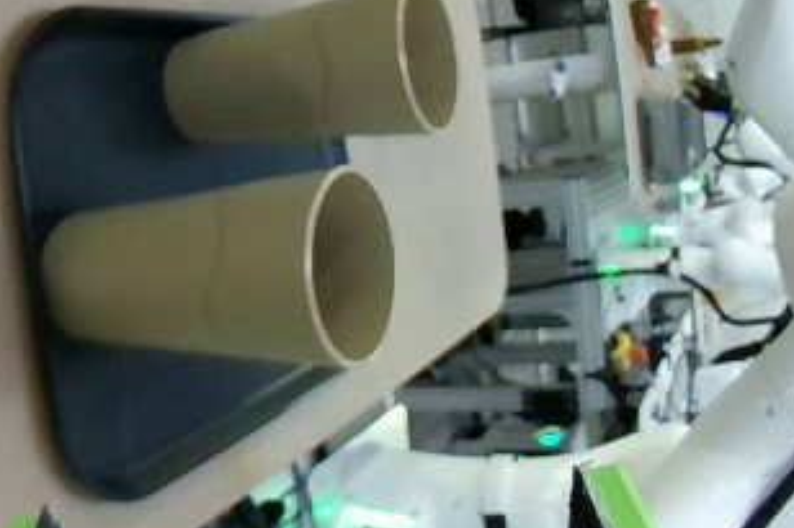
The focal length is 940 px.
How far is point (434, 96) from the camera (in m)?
0.53
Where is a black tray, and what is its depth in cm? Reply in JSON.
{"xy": [143, 415], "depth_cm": 50.6}
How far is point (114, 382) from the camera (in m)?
0.49
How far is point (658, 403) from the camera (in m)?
2.29
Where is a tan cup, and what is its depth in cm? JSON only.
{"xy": [274, 271], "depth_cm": 36.4}
